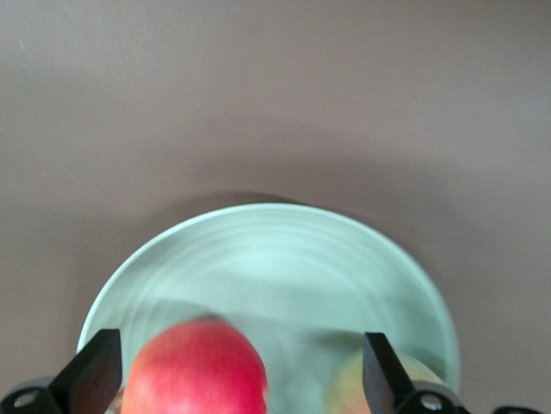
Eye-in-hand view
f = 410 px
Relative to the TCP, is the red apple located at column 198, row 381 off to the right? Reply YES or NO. NO
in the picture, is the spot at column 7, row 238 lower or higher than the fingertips higher
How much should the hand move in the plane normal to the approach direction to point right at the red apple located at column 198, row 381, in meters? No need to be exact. left by 0.02 meters, then down by 0.03 meters
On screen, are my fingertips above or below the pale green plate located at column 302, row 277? below
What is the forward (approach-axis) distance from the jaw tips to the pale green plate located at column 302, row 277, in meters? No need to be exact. about 0.09 meters
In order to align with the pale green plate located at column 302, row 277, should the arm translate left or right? right
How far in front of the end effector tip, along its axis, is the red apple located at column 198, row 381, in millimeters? about 21 millimeters
